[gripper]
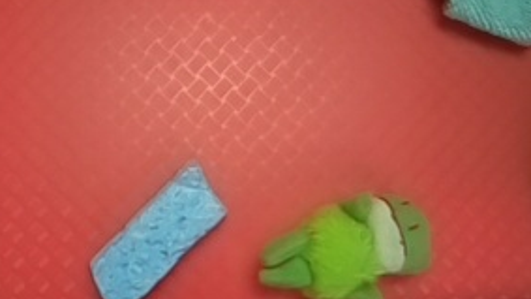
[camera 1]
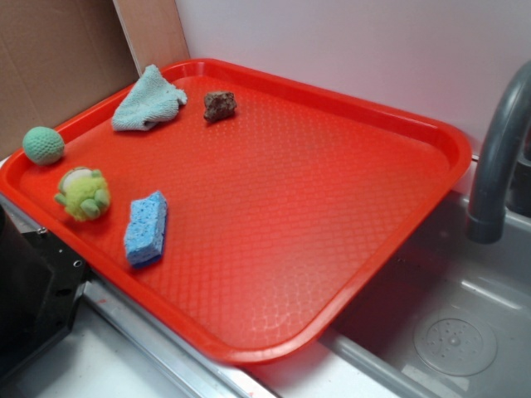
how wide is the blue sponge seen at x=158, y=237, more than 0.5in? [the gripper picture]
yes
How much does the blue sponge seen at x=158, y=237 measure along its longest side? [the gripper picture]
~2.7in
